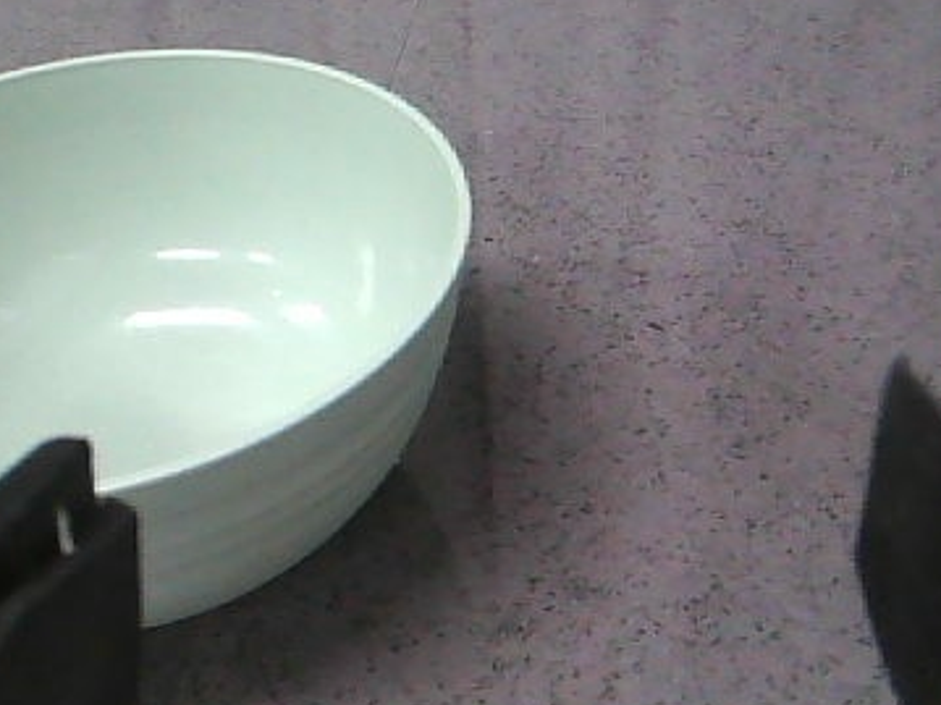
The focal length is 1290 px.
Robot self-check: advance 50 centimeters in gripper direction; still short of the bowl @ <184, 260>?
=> No
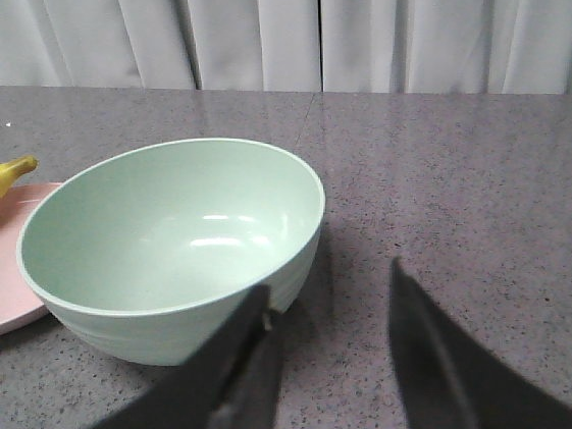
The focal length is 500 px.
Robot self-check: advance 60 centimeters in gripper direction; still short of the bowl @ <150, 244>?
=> No
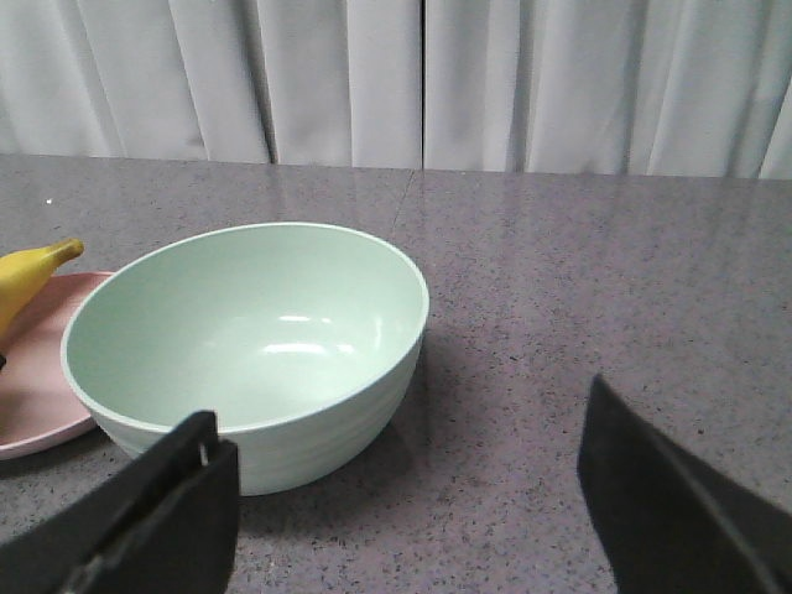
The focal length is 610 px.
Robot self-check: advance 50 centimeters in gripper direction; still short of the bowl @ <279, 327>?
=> No
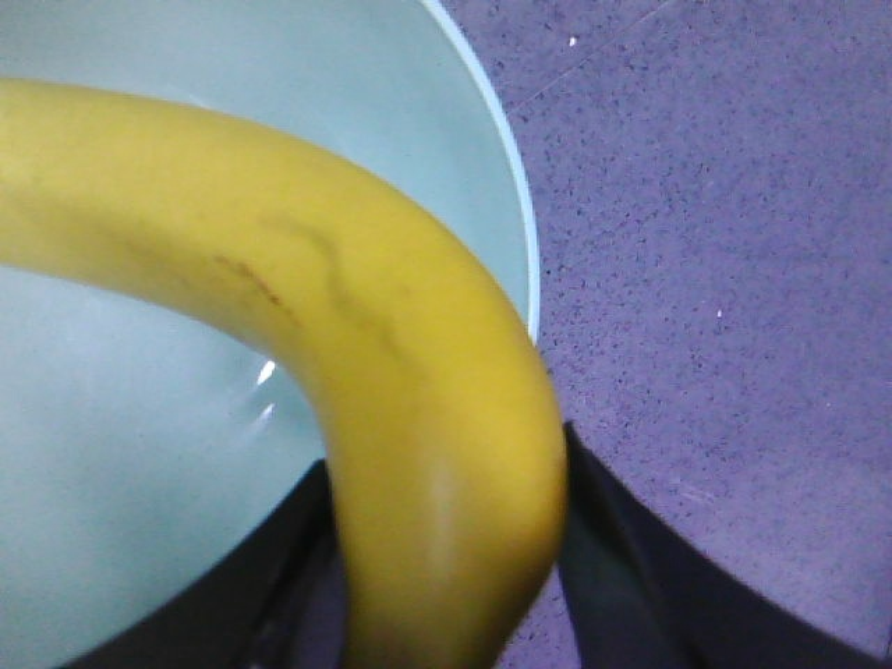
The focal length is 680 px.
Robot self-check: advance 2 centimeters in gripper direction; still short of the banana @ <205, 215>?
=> No
